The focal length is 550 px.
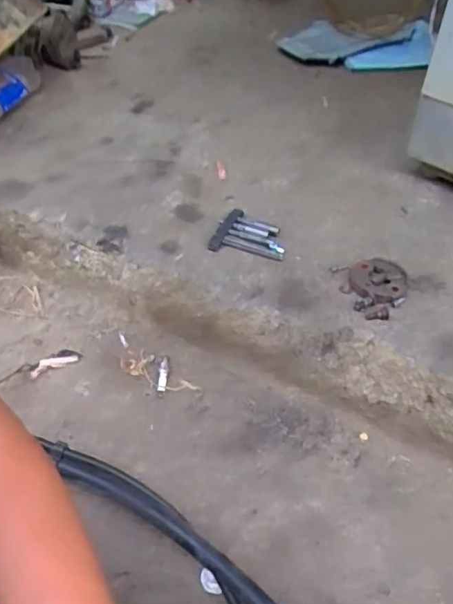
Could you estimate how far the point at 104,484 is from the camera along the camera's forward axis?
1.984 ft

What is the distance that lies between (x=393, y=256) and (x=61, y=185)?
1.608 ft

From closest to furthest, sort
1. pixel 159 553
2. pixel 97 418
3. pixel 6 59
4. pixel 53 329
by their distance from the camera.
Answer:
1. pixel 159 553
2. pixel 97 418
3. pixel 53 329
4. pixel 6 59

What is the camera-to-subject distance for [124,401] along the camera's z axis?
72.7cm

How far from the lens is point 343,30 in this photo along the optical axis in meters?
1.218

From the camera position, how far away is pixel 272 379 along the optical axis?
0.709m

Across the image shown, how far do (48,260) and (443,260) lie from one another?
55.6 cm

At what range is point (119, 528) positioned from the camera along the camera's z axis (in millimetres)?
613

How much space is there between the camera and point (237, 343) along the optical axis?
70.6 centimetres

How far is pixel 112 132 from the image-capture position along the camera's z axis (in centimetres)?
95.7

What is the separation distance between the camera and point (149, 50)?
121.0 cm

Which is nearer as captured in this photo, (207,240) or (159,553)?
(159,553)

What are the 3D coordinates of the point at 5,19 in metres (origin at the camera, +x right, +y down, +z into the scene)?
(-0.370, -0.474, 0.935)

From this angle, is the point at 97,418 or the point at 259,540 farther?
the point at 97,418

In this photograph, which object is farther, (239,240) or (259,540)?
(239,240)

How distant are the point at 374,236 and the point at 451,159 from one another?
0.173m

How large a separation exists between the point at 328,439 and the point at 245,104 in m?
0.638

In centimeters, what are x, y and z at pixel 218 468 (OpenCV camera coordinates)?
(-0.9, 20.1, 66.0)

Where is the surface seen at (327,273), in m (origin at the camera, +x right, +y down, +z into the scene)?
(0.131, -0.037, 0.708)

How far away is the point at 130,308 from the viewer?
0.776 meters

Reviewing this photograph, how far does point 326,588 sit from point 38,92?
0.928 m

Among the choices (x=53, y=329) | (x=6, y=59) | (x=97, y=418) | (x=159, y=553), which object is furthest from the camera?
(x=6, y=59)

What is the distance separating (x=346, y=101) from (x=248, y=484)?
757 mm
